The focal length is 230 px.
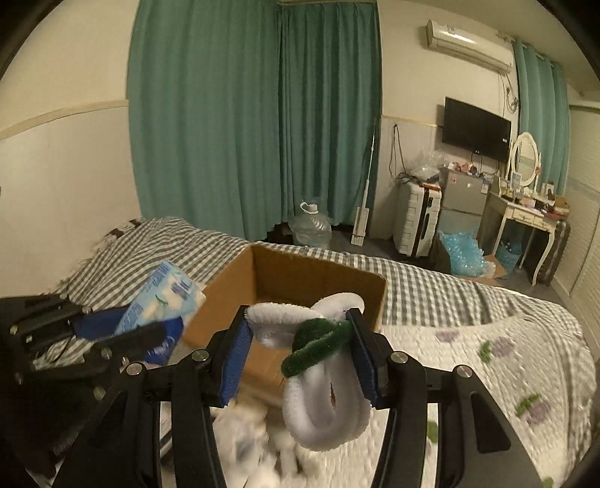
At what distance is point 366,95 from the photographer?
1.64 meters

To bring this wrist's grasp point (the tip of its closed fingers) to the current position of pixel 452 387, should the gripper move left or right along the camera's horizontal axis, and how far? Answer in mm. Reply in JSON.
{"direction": "right", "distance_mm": 52}

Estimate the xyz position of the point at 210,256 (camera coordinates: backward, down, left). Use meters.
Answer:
(-0.534, 0.009, 0.213)

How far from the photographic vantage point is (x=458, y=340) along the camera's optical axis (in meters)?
0.30

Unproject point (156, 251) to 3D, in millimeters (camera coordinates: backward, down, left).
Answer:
(-501, -2, 357)

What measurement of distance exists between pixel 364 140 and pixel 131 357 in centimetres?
216.2

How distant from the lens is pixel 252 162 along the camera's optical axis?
5.289 ft

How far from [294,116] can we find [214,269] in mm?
1892

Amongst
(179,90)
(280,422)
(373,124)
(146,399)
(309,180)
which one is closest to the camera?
(146,399)

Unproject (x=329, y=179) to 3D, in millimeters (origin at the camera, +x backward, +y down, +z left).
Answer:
(-2099, -681, -290)

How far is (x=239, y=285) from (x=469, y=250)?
58.17 inches

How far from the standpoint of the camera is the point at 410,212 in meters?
1.56

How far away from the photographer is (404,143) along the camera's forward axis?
66.48 inches

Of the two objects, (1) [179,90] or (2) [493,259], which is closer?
(1) [179,90]

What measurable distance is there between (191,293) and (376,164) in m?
2.04

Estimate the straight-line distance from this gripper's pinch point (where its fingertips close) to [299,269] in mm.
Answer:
220

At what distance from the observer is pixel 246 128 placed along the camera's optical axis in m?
1.44

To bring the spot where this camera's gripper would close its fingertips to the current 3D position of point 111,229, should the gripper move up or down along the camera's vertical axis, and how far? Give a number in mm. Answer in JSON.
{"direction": "up", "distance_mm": 116}

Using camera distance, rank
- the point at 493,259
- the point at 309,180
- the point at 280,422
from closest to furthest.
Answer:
1. the point at 280,422
2. the point at 493,259
3. the point at 309,180

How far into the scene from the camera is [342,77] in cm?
157.7

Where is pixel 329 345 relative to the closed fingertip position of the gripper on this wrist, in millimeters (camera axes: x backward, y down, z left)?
(34, 4, -12)

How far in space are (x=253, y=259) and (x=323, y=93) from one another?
6.474 ft

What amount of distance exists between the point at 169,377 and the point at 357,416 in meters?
0.08

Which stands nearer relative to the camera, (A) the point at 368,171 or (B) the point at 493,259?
(B) the point at 493,259

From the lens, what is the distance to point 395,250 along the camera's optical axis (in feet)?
6.28

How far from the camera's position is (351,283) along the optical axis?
0.32 m
